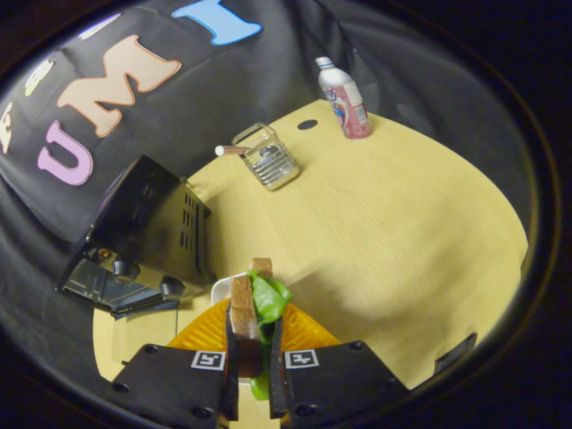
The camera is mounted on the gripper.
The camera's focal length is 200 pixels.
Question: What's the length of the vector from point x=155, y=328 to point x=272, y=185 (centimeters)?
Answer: 38.0 cm

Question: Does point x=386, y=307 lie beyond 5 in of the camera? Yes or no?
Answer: yes

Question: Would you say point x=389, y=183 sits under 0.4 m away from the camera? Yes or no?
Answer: yes

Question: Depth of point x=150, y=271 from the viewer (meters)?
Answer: 0.173 m

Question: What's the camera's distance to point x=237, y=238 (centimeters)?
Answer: 31.5 cm

